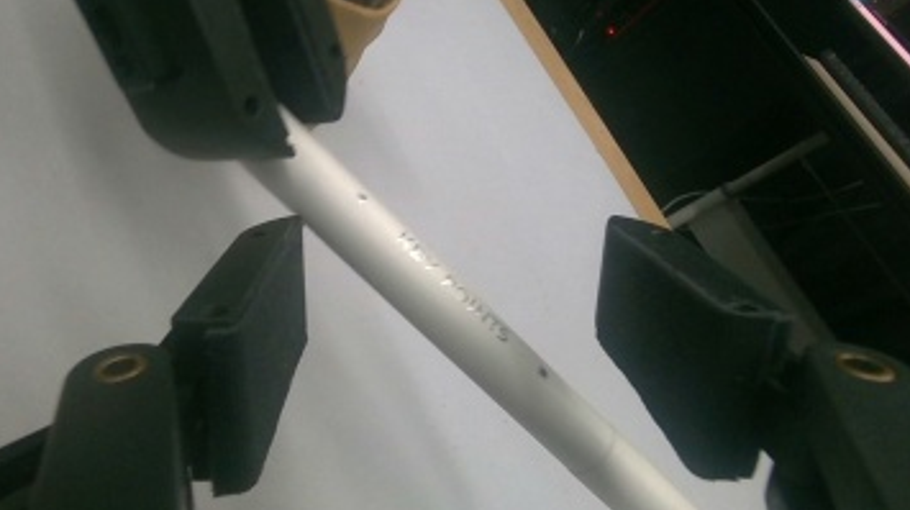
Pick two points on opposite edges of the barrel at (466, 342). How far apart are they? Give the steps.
Physical span ≈ 1.1 cm
Opposite edges: (451, 358), (494, 314)
Span in pixels = sqrt((494 - 451)^2 + (358 - 314)^2) = 62 px
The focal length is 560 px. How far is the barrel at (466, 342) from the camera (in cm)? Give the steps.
Distance = focal length * physical span / span in pixels = 560 * 1.1 / 62 = 9.9 cm
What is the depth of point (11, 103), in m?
0.175
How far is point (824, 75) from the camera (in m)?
1.146
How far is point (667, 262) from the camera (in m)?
0.079
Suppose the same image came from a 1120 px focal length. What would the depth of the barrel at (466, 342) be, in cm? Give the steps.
Distance = focal length * physical span / span in pixels = 1120 * 1.1 / 62 = 19.9 cm
